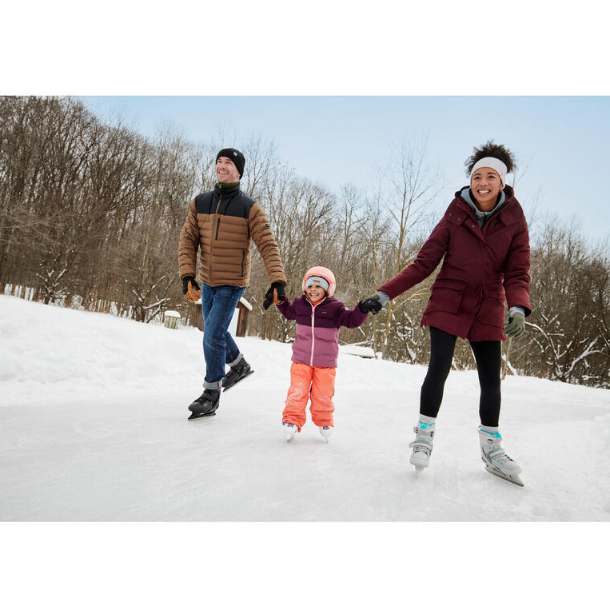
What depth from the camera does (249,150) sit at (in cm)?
709

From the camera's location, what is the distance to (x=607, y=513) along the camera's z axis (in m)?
1.71

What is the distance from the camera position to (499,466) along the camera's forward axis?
200 cm

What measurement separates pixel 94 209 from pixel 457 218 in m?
12.3

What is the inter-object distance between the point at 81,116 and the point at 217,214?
43.1ft

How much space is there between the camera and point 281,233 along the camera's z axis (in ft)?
31.8

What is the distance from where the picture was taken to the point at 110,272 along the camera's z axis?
11.9 meters

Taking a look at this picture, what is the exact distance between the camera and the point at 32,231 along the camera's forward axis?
1029 cm

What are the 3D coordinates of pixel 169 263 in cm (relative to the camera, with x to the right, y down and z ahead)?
(-375, -115, 1156)

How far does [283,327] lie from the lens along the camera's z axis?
11.4 meters

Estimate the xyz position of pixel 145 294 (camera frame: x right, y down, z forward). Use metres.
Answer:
(-4.50, -0.29, 11.76)

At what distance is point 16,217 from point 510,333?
429 inches

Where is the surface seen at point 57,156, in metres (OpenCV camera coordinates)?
(-7.29, -4.39, 12.34)

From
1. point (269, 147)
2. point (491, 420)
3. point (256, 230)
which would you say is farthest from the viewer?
point (269, 147)

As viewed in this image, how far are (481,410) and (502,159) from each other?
1.33 meters

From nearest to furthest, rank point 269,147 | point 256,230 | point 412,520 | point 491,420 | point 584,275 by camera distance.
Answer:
point 412,520
point 491,420
point 256,230
point 269,147
point 584,275

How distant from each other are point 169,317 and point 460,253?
685 cm

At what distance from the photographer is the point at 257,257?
30.4 ft

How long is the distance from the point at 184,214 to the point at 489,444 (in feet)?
36.2

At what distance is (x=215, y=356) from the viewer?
2868 millimetres

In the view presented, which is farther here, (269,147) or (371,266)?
(371,266)

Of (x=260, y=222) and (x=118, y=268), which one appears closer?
(x=260, y=222)

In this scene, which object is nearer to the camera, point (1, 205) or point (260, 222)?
point (260, 222)
